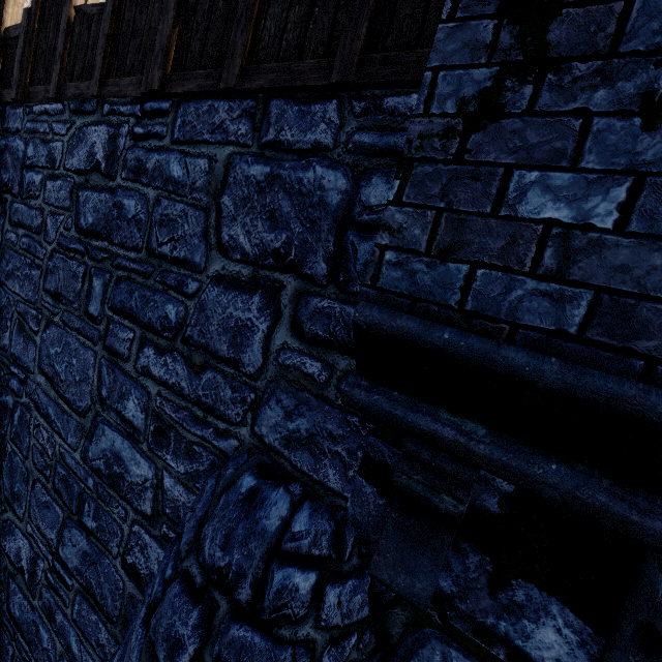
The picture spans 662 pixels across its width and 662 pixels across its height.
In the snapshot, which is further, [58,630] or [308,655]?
[58,630]

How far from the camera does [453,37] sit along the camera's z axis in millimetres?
1357

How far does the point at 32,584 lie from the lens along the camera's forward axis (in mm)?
4016

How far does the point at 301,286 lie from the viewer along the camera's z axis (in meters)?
2.26

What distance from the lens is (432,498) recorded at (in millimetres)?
1427

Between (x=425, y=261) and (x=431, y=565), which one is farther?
(x=431, y=565)

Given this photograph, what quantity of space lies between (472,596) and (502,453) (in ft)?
3.29

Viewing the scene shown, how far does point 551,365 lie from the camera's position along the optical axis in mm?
1101

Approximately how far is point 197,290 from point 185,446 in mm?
1309

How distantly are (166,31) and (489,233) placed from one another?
3367 millimetres

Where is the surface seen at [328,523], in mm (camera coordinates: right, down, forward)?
(-16, 1182, 2027)

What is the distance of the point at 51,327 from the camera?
3941 mm

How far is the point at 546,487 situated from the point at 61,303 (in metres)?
4.79

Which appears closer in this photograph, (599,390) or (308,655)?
(599,390)

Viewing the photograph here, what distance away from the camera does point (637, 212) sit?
1.07m

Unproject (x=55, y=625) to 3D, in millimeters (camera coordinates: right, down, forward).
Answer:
(-3108, 3318, 3732)

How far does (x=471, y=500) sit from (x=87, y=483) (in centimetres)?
380

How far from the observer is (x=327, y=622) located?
1746 millimetres

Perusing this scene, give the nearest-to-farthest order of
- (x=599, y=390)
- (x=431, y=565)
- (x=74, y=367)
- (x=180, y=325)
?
(x=599, y=390)
(x=431, y=565)
(x=180, y=325)
(x=74, y=367)

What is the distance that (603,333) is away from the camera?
110cm

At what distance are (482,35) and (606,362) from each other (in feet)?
4.34

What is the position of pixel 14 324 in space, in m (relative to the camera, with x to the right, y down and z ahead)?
(-4.22, -0.09, 4.42)

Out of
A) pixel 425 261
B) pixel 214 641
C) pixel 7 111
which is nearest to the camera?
pixel 425 261
